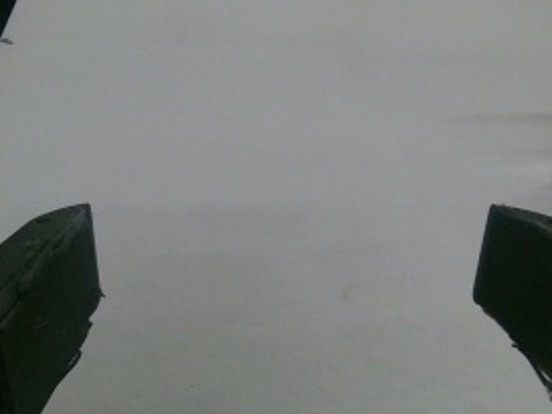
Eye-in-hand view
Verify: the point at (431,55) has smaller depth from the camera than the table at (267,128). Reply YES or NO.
NO.
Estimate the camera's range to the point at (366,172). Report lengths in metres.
0.206 metres.
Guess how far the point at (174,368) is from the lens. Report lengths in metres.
0.134 metres.
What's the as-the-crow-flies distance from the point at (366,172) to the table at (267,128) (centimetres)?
5.2 centimetres.
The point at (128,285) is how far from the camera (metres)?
0.151 metres.
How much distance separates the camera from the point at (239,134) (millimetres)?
212 millimetres.
